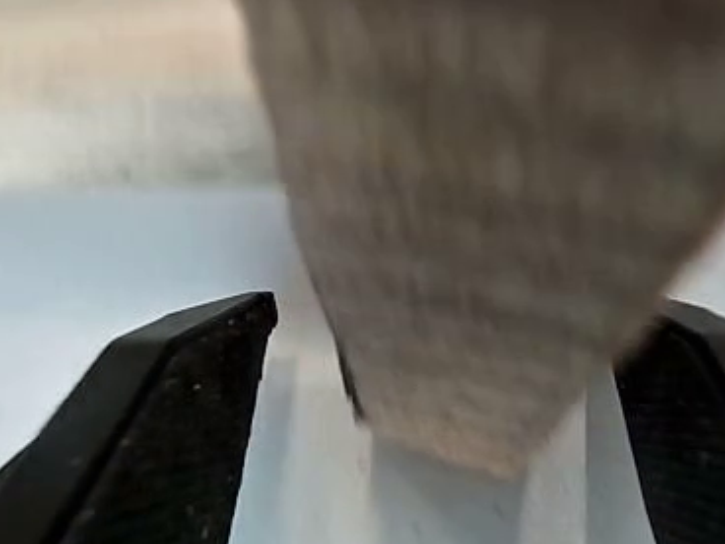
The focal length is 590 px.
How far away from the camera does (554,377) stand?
0.067 metres

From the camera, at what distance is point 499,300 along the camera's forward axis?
6.0 cm

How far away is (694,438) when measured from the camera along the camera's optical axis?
0.212 ft

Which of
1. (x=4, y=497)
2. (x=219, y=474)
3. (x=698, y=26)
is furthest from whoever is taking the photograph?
(x=219, y=474)

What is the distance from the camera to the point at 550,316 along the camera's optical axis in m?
0.060

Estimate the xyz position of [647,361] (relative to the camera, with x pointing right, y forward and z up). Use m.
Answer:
(0.037, 0.074, -0.012)

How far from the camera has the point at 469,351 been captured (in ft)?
0.223

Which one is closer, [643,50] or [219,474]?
[643,50]

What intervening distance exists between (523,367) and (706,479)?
0.90 inches

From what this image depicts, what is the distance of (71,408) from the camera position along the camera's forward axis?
65mm

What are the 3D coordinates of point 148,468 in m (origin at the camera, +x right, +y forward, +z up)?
(-0.022, 0.065, -0.020)

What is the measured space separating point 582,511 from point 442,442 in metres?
0.026

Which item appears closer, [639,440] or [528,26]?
[528,26]

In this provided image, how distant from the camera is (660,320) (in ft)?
0.232

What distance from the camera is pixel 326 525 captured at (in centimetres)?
10.0

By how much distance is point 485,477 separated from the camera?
99 millimetres

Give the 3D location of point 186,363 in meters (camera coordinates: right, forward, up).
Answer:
(-0.021, 0.073, -0.011)

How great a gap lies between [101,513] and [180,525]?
14 millimetres

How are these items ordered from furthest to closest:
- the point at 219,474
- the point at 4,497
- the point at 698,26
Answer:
the point at 219,474
the point at 4,497
the point at 698,26

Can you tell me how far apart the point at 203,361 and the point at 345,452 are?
0.038m
